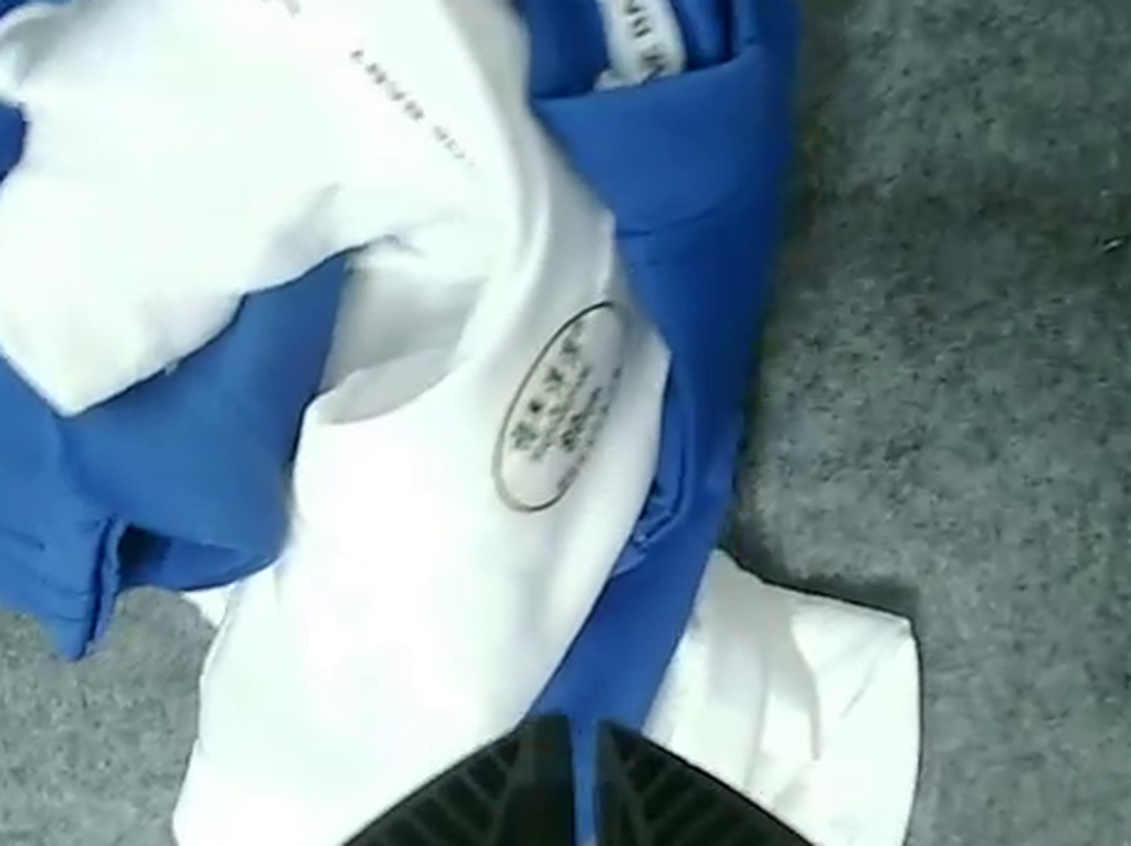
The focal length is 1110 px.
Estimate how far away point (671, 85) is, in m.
0.15
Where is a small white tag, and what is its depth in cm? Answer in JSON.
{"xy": [644, 35], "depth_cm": 16.1}
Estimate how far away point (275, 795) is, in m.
0.19
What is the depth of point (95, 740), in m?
0.26
